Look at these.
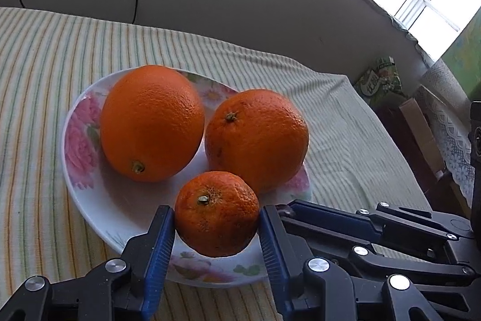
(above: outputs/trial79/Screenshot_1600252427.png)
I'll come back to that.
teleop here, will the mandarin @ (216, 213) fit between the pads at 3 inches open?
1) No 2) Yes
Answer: 2
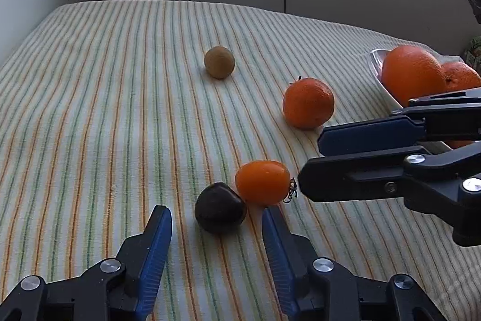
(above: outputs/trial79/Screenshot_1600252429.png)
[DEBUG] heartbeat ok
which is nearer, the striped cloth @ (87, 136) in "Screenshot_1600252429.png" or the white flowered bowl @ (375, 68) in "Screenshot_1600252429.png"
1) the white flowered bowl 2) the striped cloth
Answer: 2
